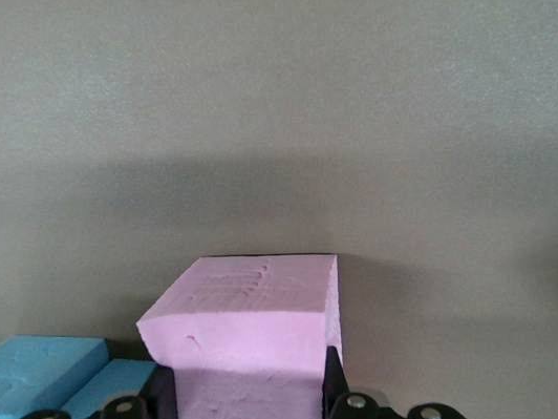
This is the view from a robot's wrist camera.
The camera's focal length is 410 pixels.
<question>If you measured from the camera, how much farther would the surface at column 287, row 54 be than the surface at column 218, row 373? Roughly is fine.</question>
<answer>0.04 m</answer>
<question>For this photo, is the pink block located at column 243, row 370 or the surface at column 454, row 16 closer to the camera?</question>
<answer>the pink block located at column 243, row 370</answer>
<question>distance the surface at column 317, row 239 and the pink block located at column 243, row 370
Roughly is fine.</question>
<answer>0.07 m</answer>
<question>What's the distance to the surface at column 236, row 314 from the camera position? Roughly is fine.</question>
<answer>0.12 m</answer>
<question>Give me the depth of the surface at column 374, row 127. Roughly is fine.</question>
<answer>0.17 m</answer>
<question>How long would a straight line from the surface at column 287, row 54 to the surface at column 218, row 373 be? Roughly is fine.</question>
<answer>0.13 m</answer>
<question>How much is the distance from the surface at column 454, row 16 to the surface at column 374, row 127? Roughly is fine.</question>
<answer>0.05 m</answer>
<question>Give me the range from the camera to the surface at column 407, row 91. Roughly is fine.</question>
<answer>0.16 m</answer>
